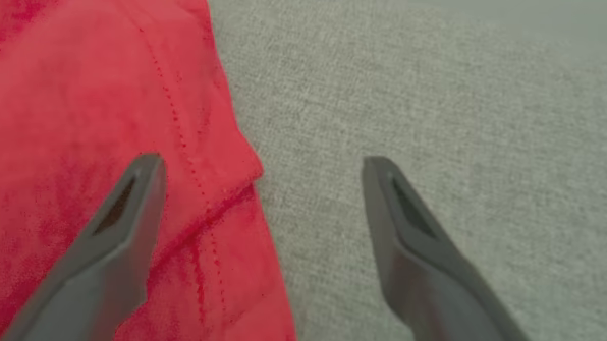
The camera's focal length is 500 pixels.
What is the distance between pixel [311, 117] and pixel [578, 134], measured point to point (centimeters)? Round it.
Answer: 9 cm
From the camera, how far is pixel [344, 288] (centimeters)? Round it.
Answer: I'd say 13 cm.
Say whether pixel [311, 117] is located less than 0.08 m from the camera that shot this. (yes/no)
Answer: no
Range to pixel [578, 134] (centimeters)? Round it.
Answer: Close to 18 cm.
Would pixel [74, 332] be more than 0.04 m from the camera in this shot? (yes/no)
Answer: yes
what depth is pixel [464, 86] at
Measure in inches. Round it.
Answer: 7 in.
